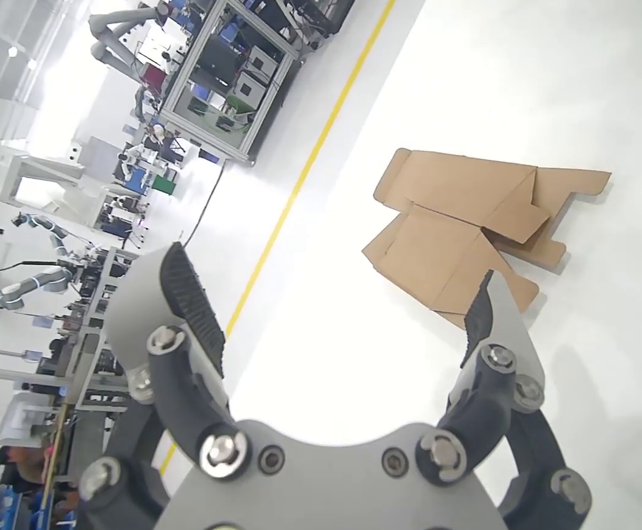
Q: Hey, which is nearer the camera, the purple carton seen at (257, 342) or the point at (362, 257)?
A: I can't tell, because I don't see any purple carton.
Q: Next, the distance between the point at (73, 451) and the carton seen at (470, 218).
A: The distance is about 433cm.
